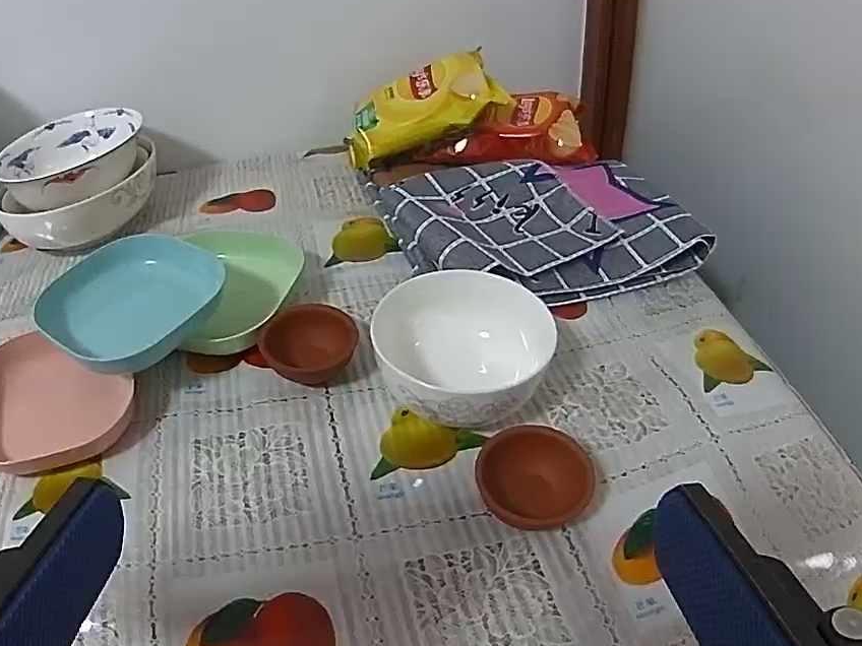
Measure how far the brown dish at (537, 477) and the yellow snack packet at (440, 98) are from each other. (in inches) 16.8 in.
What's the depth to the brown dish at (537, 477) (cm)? 36.9 cm.
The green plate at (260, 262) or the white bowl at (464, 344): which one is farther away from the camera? The green plate.
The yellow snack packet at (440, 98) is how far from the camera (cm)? 64.0 cm.
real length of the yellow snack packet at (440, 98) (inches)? 6.6 in.
